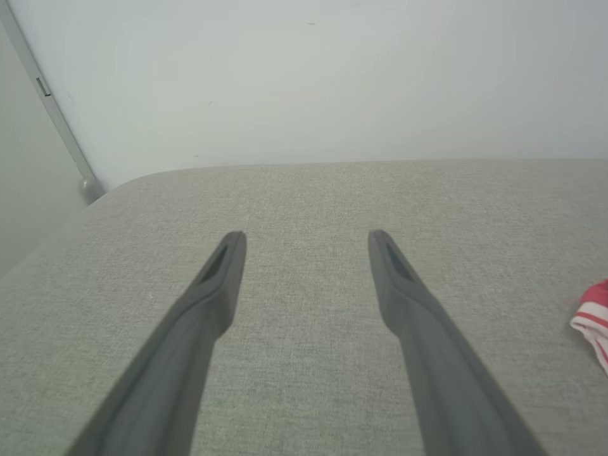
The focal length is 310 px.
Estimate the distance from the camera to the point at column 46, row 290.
Roughly 27.9 cm from the viewpoint.

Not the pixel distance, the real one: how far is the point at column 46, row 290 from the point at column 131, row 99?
Around 50.7 cm, point to point.

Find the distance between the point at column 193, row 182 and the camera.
That's 42.8 cm.

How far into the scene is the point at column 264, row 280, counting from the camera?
About 24.7 cm.

